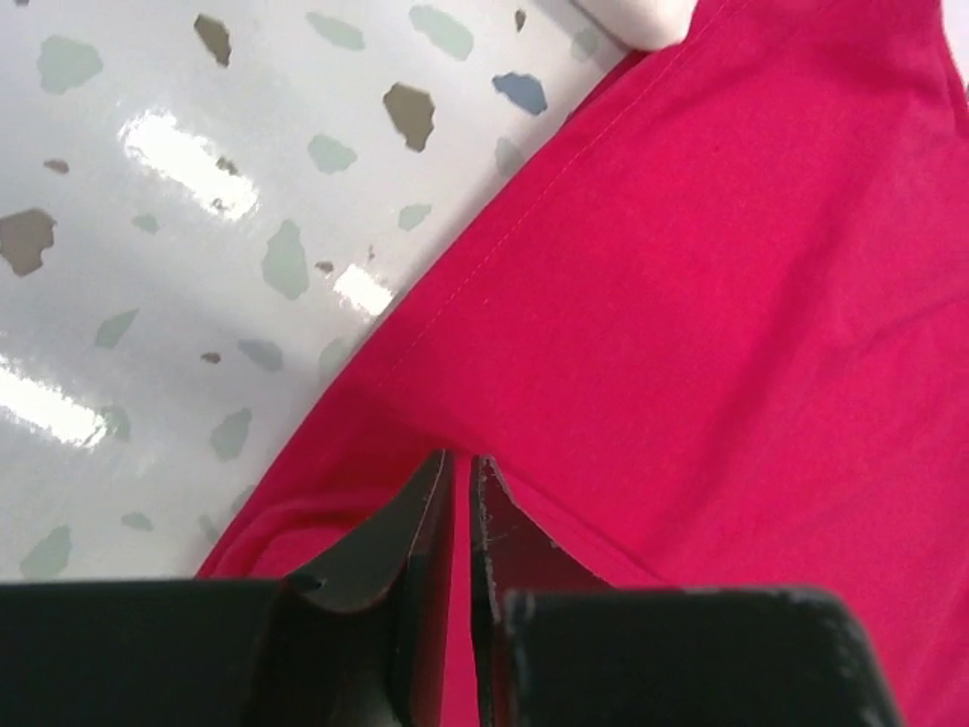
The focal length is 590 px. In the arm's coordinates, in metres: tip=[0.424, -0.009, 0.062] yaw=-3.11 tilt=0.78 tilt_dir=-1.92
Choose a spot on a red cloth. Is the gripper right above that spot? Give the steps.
Red cloth: at (698, 329)
Where the gripper would land: (414, 423)
Gap right in the image ~ 0.112 m
Gap up in the image ~ 0.029 m
Image right, in the arm's axes = (cos(yaw), sin(yaw)) = (cos(-3.11), sin(-3.11)) = (-1.000, -0.032)
Image up, in the arm's axes = (-sin(yaw), cos(yaw)) = (0.032, -1.000)
Move = gap right * image right + gap up * image up = 0.112 * (-1.000, -0.032) + 0.029 * (0.032, -1.000) = (-0.111, -0.033) m
Goal = tip + move = (0.424, -0.009) + (-0.111, -0.033) = (0.313, -0.042) m
Length of the move = sqrt((-0.111)**2 + (-0.033)**2) = 0.116 m
Lined up (within 0.02 m)? 0.116 >= 0.02, so no
